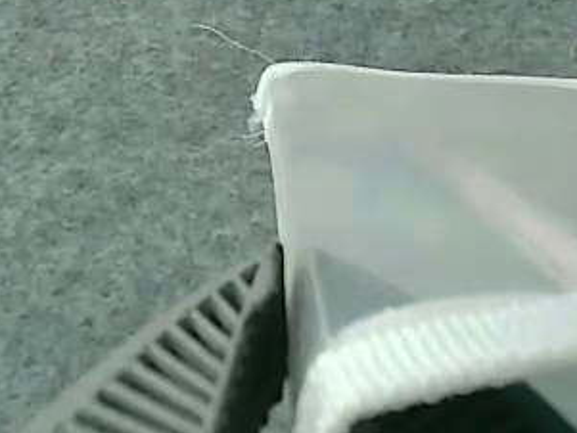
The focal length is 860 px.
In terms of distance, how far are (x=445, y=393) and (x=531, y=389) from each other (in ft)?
0.035

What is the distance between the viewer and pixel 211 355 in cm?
10.6

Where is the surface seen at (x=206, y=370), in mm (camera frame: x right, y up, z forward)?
(-9, -18, 103)

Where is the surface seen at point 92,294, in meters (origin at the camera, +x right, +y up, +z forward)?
(-0.052, -0.020, 0.241)

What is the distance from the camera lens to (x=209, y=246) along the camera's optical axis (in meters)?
0.246

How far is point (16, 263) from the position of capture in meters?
0.248

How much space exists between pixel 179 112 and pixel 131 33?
38 mm

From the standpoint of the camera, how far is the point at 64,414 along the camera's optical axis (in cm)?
9.8

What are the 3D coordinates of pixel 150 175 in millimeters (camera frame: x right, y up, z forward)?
(-40, 12, 259)

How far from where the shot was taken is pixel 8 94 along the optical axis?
27.8 centimetres

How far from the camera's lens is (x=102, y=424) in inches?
3.77

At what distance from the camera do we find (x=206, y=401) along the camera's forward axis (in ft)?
0.323

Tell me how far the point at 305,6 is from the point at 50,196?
10.2 cm

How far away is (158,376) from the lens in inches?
4.05

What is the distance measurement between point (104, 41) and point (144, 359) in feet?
0.658

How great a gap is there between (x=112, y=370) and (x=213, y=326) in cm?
1.4

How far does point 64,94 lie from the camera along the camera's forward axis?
0.277 metres

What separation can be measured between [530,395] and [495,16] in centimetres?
20.6
